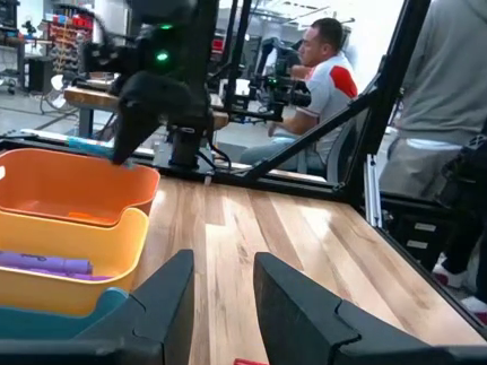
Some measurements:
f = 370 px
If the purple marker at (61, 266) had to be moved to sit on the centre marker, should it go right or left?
right
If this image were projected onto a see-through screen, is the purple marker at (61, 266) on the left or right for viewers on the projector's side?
left
